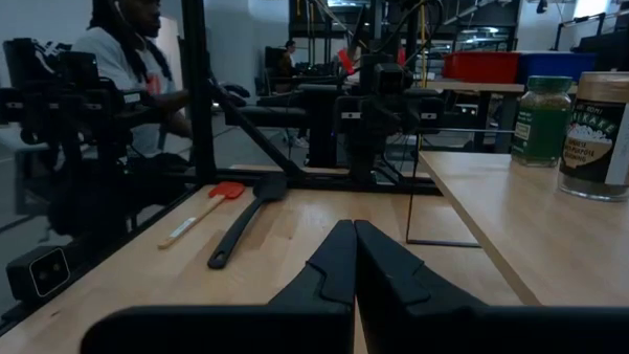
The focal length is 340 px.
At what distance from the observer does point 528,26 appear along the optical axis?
4.894m

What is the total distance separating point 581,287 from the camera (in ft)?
0.567

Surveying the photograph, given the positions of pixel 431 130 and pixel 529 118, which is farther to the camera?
pixel 431 130

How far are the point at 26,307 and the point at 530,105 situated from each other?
2.005ft

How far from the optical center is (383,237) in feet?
0.302

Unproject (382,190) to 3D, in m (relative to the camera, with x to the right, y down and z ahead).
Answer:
(0.153, 0.029, 0.761)

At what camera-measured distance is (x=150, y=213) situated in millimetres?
695

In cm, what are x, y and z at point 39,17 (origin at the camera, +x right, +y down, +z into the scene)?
(-255.4, -148.0, 318.8)

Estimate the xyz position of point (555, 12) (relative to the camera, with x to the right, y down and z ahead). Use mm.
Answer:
(3456, -2367, 4768)

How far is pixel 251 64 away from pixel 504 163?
4895mm

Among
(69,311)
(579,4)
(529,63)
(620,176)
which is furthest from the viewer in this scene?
(579,4)

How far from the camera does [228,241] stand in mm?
502

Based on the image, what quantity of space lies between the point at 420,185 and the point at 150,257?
559mm

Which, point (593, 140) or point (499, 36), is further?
point (499, 36)

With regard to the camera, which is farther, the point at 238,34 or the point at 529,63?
the point at 238,34

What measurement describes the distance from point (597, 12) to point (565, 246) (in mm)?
6073

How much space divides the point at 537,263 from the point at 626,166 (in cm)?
16.2

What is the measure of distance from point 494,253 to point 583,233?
77 millimetres

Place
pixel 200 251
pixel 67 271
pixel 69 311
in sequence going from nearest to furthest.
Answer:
pixel 69 311, pixel 67 271, pixel 200 251

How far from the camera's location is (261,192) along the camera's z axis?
0.702 m

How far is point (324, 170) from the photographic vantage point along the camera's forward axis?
35.90 inches

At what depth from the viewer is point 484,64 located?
7.795 feet

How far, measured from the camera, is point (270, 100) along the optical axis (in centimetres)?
124.8
